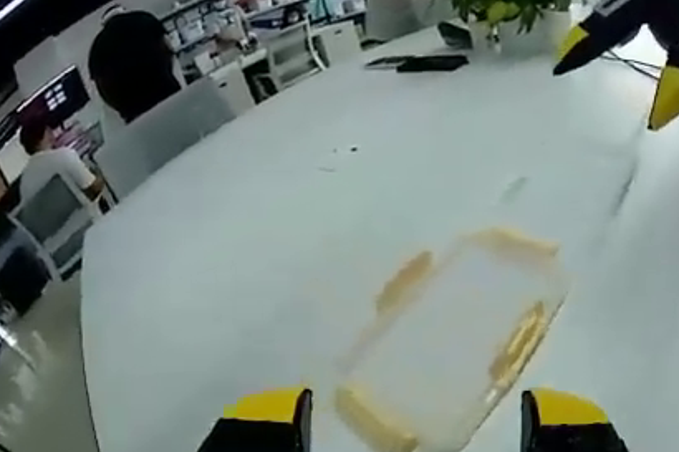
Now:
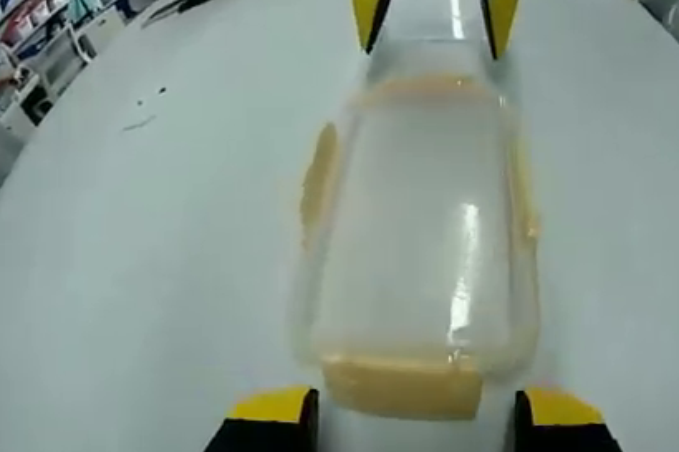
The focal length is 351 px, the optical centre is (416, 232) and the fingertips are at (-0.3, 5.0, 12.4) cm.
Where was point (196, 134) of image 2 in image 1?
[361, 203]
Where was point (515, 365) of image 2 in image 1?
[446, 450]
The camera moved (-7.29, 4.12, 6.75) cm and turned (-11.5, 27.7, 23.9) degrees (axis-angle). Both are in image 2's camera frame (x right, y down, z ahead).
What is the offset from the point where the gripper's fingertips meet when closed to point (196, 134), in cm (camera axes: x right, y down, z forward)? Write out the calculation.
In image 1: (361, 203)
Lens distortion: too large to triangulate
Estimated depth ≈ 23.9 cm
Right of the camera ≈ -18.1 cm
Down from the camera ≈ -8.0 cm
From the fingertips = (right, down, depth) − fingertips = (-18.1, -8.0, 23.9) − (-0.3, 5.0, 12.4) = (-17.8, -13.0, 11.5) cm
Between the fingers? no
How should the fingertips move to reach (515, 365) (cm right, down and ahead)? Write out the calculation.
In image 1: (446, 450)
Lens distortion: too large to triangulate
Estimated depth ≈ 13.6 cm
Right of the camera ≈ 4.2 cm
Down from the camera ≈ 5.6 cm
From the fingertips = (right, down, depth) − fingertips = (4.2, 5.6, 13.6) − (-0.3, 5.0, 12.4) = (4.5, 0.6, 1.2) cm
Between the fingers? maybe
